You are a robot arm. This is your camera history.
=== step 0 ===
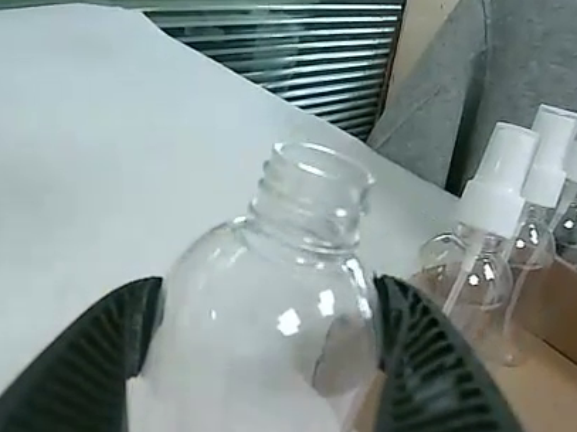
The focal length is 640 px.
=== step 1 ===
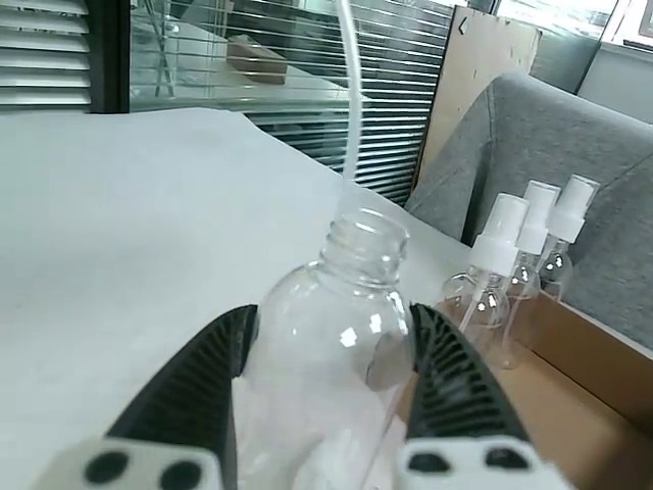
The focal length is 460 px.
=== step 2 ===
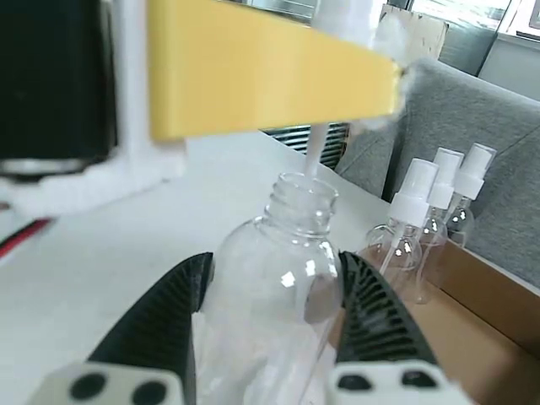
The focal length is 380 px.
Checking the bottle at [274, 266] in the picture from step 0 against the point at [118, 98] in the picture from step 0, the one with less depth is the bottle at [274, 266] in the picture from step 0.
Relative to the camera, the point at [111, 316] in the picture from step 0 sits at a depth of 11 cm.
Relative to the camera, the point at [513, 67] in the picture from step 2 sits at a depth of 231 cm.
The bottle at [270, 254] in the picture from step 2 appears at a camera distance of 11 cm.
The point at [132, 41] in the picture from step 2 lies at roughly 6 cm from the camera.
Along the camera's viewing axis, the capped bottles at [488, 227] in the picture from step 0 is 27 cm out.
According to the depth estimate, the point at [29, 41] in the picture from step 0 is 59 cm from the camera.
